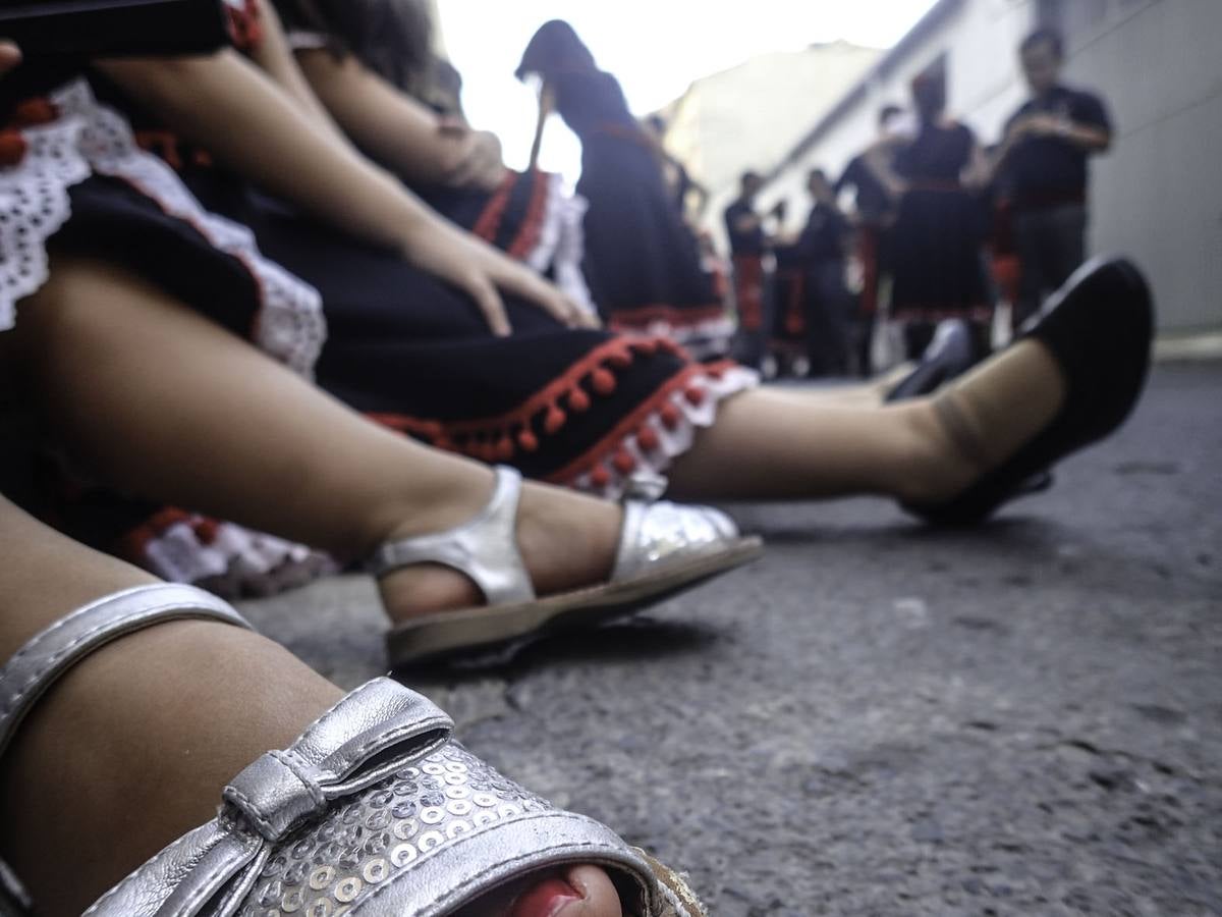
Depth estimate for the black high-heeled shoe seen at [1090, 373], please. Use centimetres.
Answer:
80.3cm
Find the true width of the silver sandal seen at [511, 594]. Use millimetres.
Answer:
77mm
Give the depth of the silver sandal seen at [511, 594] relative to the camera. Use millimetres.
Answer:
638mm
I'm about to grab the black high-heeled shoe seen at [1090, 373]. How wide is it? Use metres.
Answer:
0.079m
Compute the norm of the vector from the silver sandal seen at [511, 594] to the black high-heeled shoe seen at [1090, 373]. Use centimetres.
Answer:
39.0cm
